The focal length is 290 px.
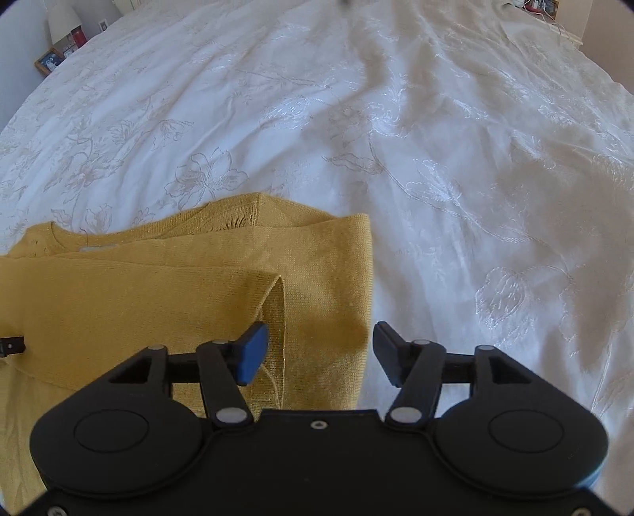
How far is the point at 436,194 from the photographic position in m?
0.216

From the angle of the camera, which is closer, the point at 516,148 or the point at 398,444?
the point at 398,444

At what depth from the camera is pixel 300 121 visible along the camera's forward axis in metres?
0.263

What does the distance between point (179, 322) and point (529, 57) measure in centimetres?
65.2

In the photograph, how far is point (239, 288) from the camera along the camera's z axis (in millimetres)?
183

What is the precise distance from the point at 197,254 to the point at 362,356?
5.23 inches

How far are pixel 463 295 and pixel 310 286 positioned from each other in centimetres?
10.3

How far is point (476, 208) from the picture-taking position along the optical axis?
0.210 m

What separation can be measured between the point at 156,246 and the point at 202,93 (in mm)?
211

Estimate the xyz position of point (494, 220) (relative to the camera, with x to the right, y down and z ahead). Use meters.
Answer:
(0.136, -0.032, 0.203)

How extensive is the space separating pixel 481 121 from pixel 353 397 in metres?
0.283

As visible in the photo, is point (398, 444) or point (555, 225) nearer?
point (398, 444)

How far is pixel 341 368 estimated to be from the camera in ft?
0.525

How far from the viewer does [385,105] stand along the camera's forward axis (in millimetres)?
270

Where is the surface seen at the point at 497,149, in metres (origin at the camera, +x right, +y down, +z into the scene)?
(0.167, -0.107, 0.230)

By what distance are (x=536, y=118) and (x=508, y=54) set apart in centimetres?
22.2

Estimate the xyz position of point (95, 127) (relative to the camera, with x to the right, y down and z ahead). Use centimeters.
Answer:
(-34.1, -20.2, 31.3)

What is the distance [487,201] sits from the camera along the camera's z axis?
21.2 cm

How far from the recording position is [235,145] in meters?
0.253

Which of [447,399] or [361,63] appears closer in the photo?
[447,399]

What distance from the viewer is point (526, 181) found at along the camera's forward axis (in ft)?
0.686

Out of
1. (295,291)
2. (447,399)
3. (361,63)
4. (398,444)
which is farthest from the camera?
(361,63)

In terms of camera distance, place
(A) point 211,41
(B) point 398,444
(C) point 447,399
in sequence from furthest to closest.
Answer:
(A) point 211,41
(C) point 447,399
(B) point 398,444
